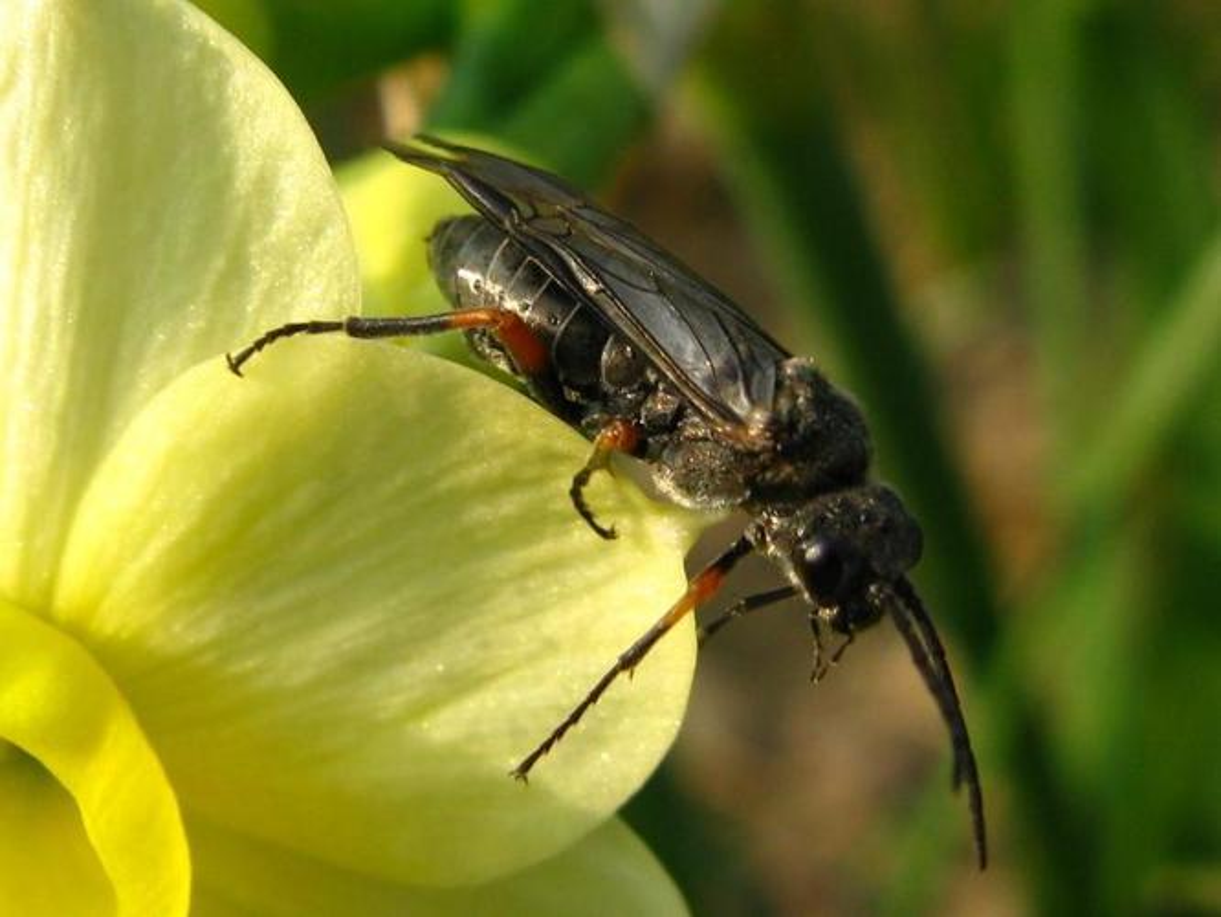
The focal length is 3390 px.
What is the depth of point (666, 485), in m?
0.07
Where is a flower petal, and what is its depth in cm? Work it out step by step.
Location: (376, 609)
Edge pixels: (101, 477), (662, 747)
Size in pixels = √((662 − 101)² + (747 − 477)²) = 623 px
True size ≈ 1.1 cm
Distance = focal length × true size / size in pixels = 3390 × 1.1 / 623 = 6.0 cm
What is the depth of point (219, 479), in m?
0.06
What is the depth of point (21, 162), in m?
0.06
